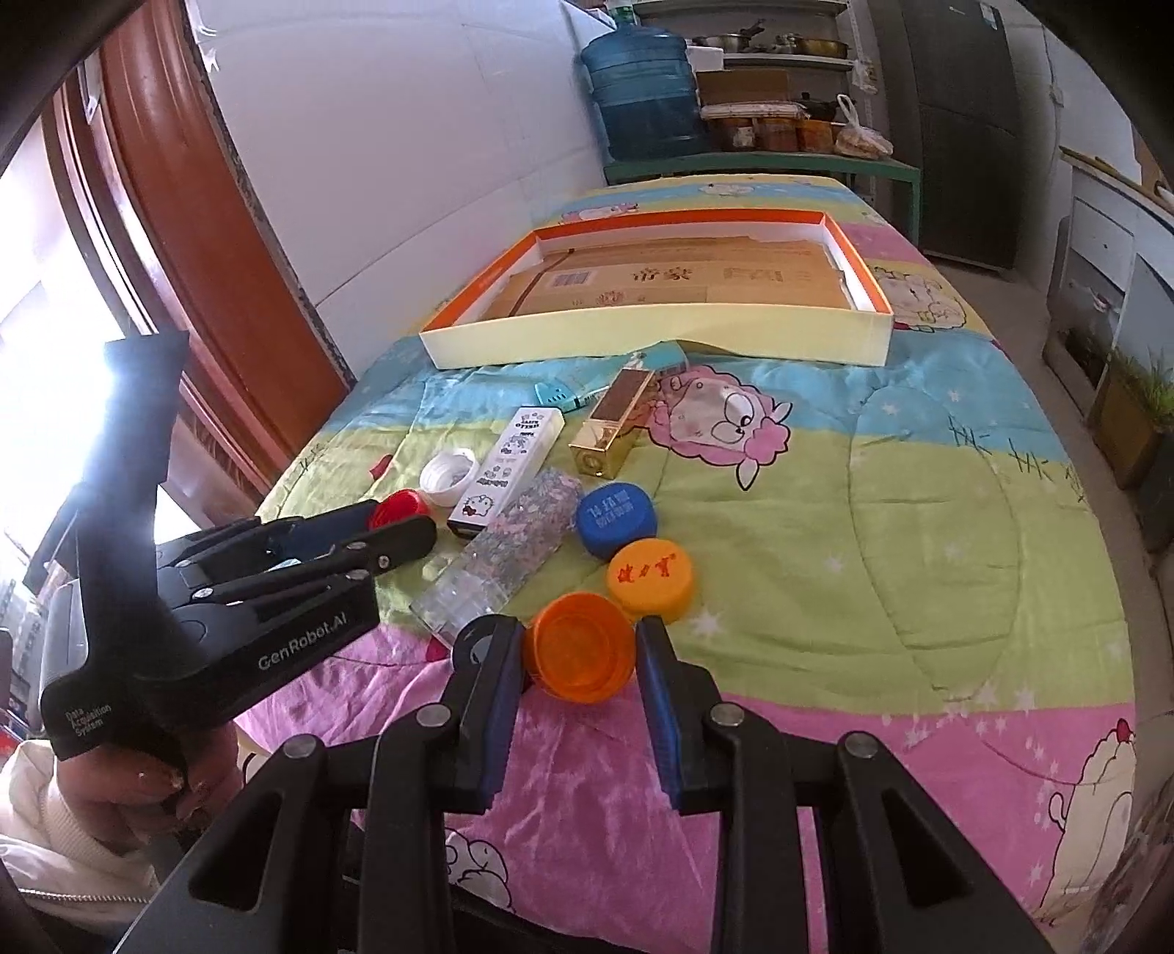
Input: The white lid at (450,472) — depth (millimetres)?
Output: 223mm
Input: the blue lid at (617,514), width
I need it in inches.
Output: 1.2in
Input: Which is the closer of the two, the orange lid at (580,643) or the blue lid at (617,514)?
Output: the orange lid
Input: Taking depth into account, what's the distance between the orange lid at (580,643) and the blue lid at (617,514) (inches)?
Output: 2.4in
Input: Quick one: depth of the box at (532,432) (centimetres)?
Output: 21.8cm
